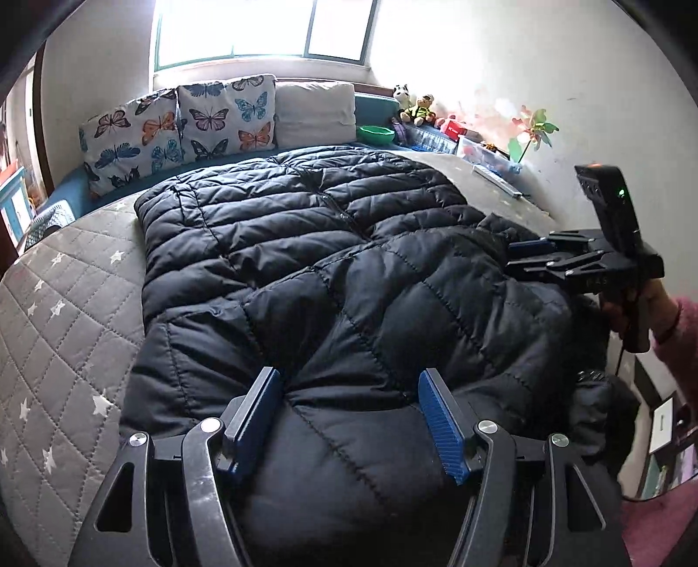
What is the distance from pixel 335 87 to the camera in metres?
1.52

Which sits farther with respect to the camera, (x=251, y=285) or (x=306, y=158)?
(x=306, y=158)

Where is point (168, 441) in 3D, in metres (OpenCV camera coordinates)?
(-0.060, 0.047, 0.064)

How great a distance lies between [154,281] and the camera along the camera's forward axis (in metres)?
0.18

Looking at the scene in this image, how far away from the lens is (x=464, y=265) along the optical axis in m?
0.20

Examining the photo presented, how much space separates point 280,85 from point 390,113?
1.11m

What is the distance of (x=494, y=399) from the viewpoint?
136mm

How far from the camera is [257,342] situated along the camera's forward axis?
0.524 feet

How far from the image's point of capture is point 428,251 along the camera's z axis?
0.682ft

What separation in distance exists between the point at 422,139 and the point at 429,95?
56.0 centimetres

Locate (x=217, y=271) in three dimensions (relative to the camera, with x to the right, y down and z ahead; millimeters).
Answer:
(-107, -23, 198)

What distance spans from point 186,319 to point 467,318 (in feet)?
0.64

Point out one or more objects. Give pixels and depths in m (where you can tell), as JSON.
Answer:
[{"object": "window", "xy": [266, 31]}, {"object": "green bowl", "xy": [374, 134], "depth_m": 1.737}]

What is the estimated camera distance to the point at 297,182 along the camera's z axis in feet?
1.07

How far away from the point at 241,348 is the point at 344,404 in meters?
0.07

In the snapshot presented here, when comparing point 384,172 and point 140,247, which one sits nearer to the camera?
point 140,247

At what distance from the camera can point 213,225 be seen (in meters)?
0.24

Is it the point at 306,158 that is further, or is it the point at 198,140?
the point at 198,140
